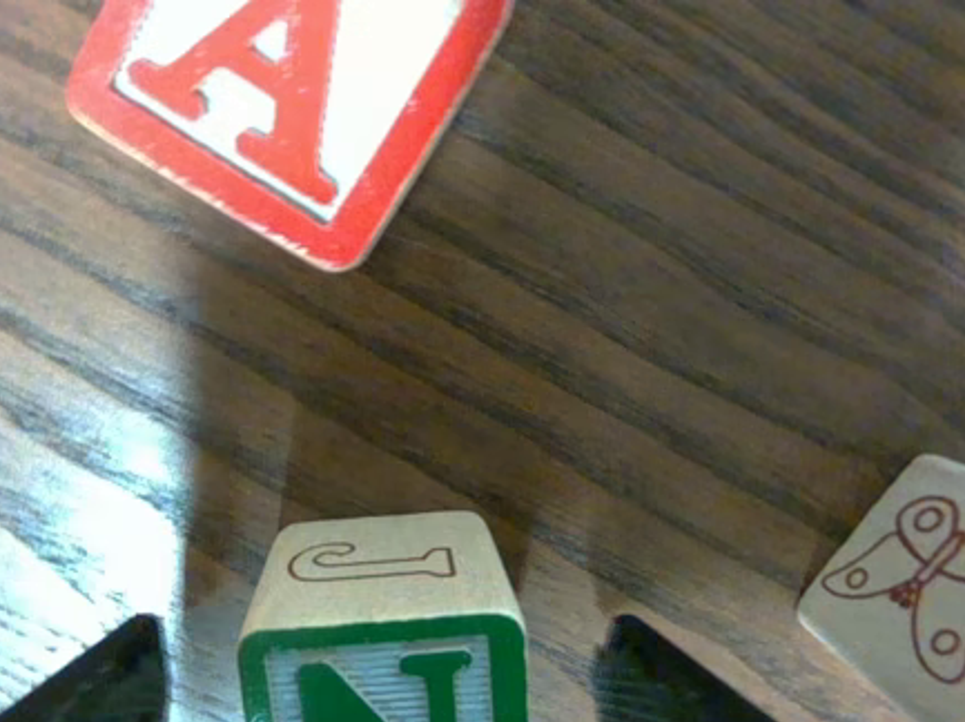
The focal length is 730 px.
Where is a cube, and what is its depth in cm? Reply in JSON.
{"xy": [384, 631], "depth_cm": 7.3}
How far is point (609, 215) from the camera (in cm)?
9.4
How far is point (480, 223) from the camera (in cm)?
9.4
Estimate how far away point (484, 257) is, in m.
0.095
